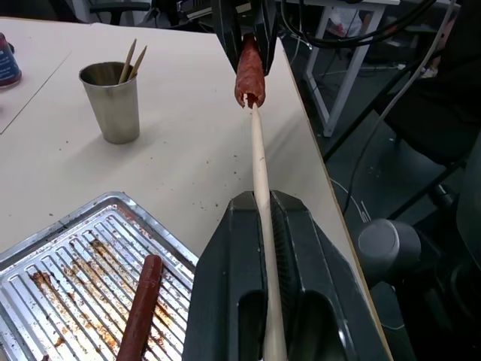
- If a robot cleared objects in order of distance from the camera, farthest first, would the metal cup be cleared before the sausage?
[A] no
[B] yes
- B
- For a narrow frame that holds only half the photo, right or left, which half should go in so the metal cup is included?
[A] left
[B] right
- A
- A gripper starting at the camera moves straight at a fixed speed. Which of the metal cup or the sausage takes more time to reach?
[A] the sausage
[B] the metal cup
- B
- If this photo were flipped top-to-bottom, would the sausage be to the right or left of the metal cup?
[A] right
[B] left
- A
